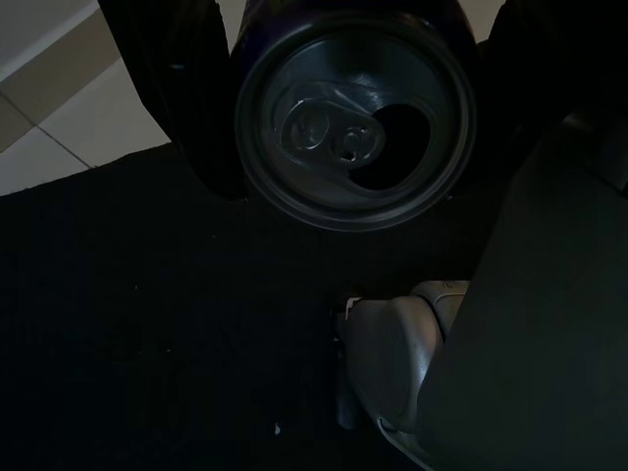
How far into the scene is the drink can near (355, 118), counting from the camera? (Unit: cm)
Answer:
Around 7.6 centimetres.
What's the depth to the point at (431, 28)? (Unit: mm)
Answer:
Around 68 millimetres.
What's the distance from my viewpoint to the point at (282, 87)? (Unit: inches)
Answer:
Around 2.9 inches.
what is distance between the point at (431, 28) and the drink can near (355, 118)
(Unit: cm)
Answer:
Around 2.0 centimetres.
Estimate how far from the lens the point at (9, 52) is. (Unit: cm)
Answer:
Around 59.7 centimetres.
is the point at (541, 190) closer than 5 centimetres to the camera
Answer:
No.
